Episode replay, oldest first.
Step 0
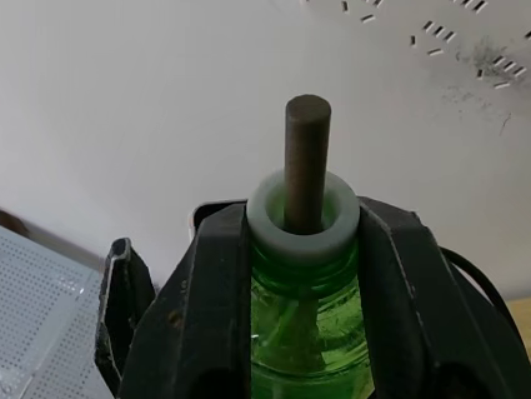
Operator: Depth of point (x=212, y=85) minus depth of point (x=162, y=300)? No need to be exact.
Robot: By about 13 in.
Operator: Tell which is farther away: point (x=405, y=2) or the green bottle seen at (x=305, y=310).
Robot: It's point (x=405, y=2).
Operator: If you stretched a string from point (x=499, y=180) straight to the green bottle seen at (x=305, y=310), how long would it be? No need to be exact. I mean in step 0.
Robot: Somewhere around 13 in.
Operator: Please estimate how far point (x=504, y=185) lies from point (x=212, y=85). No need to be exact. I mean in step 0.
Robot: 9 in
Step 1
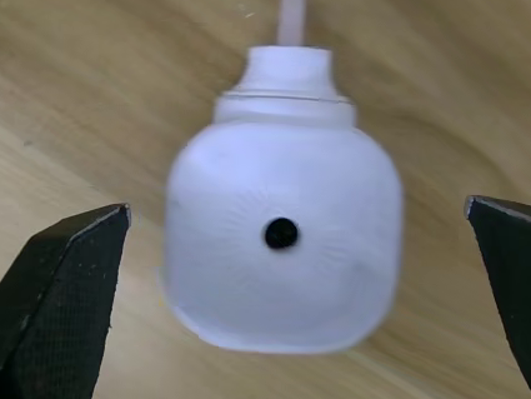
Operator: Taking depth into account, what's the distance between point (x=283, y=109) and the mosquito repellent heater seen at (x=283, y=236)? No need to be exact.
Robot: Around 1 in.
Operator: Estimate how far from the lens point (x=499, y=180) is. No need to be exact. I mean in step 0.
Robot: Depth: 15 in.
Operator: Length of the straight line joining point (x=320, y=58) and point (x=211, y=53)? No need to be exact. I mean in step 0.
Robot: Straight line: 3 in.
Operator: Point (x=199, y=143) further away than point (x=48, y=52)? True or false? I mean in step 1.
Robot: false
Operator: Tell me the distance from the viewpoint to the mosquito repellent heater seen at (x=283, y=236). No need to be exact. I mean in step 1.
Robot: Around 4 in.
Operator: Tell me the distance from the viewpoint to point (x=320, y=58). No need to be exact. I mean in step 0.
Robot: Point (x=320, y=58) sits about 12 in away.
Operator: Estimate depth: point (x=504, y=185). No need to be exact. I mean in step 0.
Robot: Roughly 15 in.
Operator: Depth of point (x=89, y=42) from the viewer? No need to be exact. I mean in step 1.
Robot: It's about 6 in away.
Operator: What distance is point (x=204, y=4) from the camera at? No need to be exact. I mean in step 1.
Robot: About 6 in from the camera.
